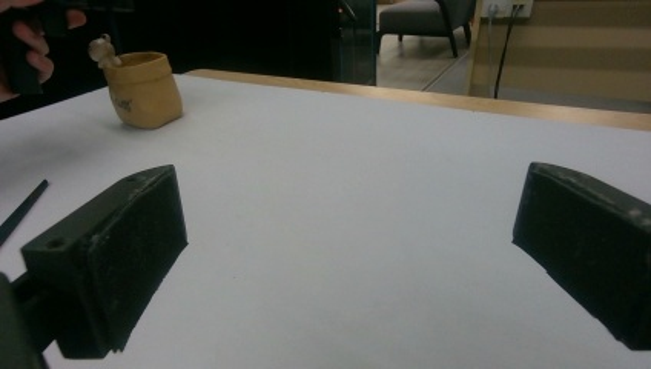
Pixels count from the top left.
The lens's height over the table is 6.1in.
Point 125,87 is 2.2in above the table.
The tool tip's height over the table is 3.3in.
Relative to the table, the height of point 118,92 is 1.9in.
